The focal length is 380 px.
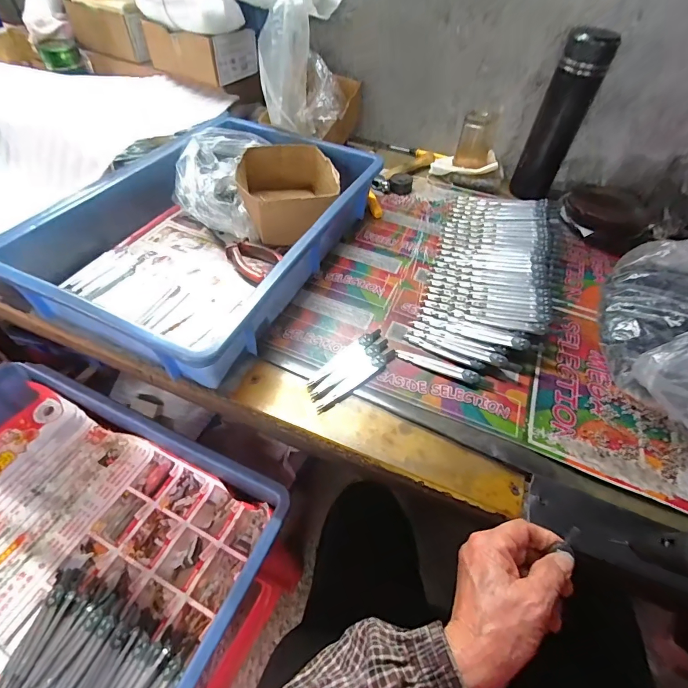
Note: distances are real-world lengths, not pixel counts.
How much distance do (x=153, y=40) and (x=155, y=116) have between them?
0.406ft

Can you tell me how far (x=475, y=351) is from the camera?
430mm

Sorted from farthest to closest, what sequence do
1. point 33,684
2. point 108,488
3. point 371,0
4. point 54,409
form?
point 371,0
point 54,409
point 108,488
point 33,684

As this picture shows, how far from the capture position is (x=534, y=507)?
328 mm

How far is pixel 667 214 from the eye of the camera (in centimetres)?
61.0

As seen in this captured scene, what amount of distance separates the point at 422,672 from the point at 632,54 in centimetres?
79.1

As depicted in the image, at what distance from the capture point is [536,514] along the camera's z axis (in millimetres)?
324

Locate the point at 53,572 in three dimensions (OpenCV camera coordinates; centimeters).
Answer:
(-32.1, 25.2, 42.1)

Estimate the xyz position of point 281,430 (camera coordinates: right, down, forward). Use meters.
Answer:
(-0.062, 0.087, 0.382)

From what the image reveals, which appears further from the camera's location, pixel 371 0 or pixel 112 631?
pixel 371 0

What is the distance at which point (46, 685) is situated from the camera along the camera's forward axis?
0.360 meters

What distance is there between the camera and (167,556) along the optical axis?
1.431 ft

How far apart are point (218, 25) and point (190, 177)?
0.273m

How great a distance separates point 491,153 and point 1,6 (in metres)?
1.113

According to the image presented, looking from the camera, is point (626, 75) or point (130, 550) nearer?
point (130, 550)

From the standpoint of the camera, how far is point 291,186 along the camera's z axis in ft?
2.096

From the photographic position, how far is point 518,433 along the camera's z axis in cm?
37.4

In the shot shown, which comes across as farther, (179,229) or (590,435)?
(179,229)

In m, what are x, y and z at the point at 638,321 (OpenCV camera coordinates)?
(0.346, -0.027, 0.447)

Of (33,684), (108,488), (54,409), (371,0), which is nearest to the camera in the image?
(33,684)

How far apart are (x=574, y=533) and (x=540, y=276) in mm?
306

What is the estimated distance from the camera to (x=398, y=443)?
366mm

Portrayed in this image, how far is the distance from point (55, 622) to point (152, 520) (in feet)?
0.388
